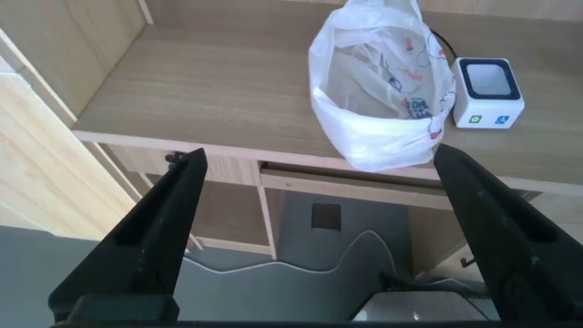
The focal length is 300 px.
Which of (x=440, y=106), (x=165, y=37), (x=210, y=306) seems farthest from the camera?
(x=210, y=306)

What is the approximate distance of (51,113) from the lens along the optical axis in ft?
1.601

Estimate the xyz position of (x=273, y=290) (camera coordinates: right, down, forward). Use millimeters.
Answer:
(-52, 406, 1040)

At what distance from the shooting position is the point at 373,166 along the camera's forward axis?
1.445ft

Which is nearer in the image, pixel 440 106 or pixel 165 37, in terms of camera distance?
pixel 440 106

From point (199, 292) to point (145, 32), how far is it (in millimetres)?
814

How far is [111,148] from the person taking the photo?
57.3 centimetres

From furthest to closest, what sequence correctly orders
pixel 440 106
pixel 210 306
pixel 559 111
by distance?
pixel 210 306
pixel 559 111
pixel 440 106

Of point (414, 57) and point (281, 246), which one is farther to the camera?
point (281, 246)

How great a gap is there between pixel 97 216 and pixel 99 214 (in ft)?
0.078

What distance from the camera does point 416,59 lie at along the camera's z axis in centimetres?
55.3

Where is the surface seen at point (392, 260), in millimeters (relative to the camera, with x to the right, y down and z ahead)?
(372, 318, 1091)

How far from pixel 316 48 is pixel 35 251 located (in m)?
1.283

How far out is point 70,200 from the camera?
78.9cm

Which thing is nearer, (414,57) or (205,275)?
(414,57)

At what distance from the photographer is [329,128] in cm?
43.2

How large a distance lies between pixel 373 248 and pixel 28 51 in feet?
3.507

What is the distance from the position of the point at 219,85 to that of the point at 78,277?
1.773 feet

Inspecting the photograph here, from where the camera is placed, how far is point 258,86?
572 millimetres

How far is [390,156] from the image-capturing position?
1.388 ft

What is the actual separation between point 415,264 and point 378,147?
0.803m

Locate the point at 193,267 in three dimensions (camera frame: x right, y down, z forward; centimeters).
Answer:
(-34.1, 34.3, 108.9)

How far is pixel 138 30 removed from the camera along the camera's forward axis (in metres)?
0.661
